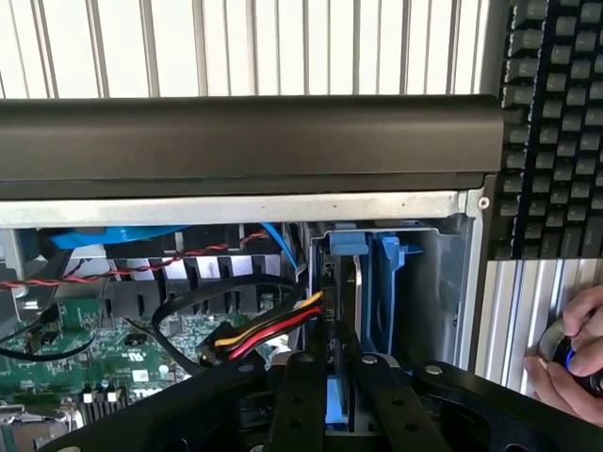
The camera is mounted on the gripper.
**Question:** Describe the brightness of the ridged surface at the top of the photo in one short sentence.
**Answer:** The ridged surface at the top is brightly lit and looks nearly white in places.

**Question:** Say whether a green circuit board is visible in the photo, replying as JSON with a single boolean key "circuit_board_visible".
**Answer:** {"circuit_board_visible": true}

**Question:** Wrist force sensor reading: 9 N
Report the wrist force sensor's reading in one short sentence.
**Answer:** The wrist force sensor reads 9 N.

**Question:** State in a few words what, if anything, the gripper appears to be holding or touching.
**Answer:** Possibly a part inside the case; unclear

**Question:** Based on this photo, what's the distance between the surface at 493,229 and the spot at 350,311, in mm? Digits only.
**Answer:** 194

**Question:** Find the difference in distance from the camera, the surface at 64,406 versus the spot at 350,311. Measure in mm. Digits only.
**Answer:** 154

